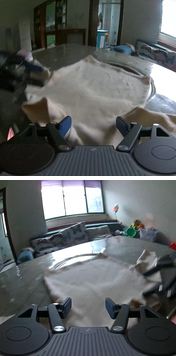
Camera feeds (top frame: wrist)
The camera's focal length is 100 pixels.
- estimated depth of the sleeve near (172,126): 14 centimetres.
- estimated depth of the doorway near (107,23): 371 centimetres.
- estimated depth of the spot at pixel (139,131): 7 centimetres.
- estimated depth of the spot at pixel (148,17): 134 centimetres.
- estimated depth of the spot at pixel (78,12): 219 centimetres.
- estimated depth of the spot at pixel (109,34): 393 centimetres.
